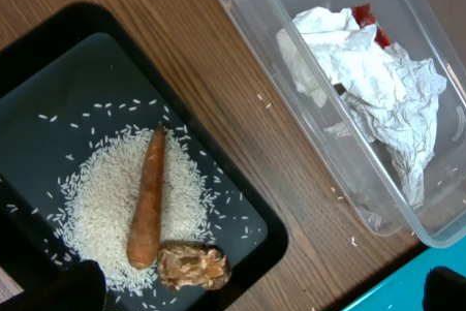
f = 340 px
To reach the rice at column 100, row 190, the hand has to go left.
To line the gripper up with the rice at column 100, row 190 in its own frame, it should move 15 cm left and 8 cm down.
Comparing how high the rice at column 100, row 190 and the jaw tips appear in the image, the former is higher.
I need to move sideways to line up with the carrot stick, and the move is 10 cm left.
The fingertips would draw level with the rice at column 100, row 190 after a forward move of 19 cm.
